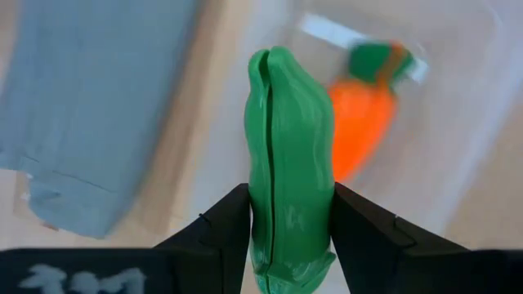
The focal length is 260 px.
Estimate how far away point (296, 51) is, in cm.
17.9
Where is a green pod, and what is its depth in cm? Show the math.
Position in the image: (289, 113)
Endpoints: (251, 170), (331, 169)
Span in pixels = √((331 - 251)² + (170 - 169)²) = 80 px
Real span ≈ 2.8 cm
Distance = focal length × real span / span in pixels = 260 × 2.8 / 80 = 9.1 cm
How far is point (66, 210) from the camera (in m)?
0.200
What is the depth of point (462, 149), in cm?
17.5
